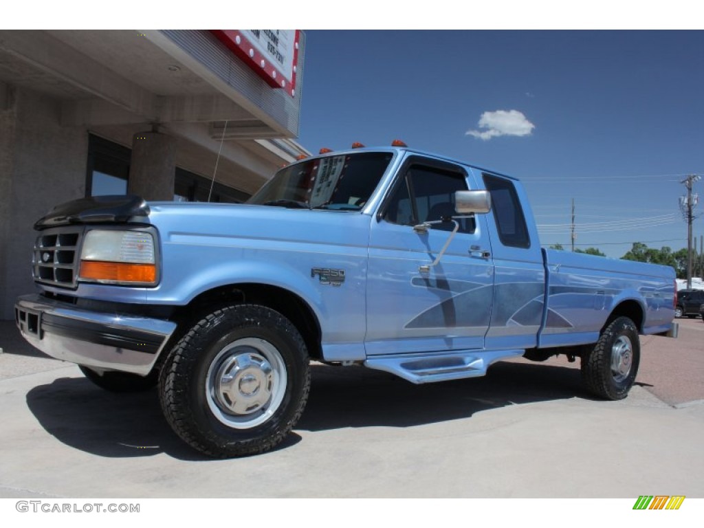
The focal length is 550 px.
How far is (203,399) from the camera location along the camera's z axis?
116 inches

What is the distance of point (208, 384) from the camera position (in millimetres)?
3012

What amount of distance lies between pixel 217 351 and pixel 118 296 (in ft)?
1.93

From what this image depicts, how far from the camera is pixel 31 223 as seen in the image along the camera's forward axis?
9117 mm

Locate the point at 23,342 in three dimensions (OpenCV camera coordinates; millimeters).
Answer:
(-4065, 975, 6820)

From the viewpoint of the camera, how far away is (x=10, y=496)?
8.25 ft

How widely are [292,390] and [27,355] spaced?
4218 mm

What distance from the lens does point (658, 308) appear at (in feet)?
20.6

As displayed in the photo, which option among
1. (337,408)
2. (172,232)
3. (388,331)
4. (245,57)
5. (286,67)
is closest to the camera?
(172,232)

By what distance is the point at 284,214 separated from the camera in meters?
3.38

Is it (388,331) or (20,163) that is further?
(20,163)

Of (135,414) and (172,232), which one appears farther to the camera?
(135,414)

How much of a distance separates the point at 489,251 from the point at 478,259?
17cm

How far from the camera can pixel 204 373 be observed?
9.71 feet

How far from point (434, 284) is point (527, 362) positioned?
16.9 ft

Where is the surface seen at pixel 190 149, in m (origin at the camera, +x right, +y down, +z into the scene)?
(-3.61, -2.56, 12.34)

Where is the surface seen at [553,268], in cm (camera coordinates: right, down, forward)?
(184, 4, 504)

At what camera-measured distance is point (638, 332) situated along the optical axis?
6.09 metres

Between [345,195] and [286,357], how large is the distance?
4.41 ft

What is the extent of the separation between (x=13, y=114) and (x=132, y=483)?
8106 mm

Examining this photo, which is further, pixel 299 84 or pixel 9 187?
pixel 299 84

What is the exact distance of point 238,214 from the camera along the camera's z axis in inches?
125

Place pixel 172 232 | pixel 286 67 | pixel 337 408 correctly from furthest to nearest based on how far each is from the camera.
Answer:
pixel 286 67 > pixel 337 408 > pixel 172 232
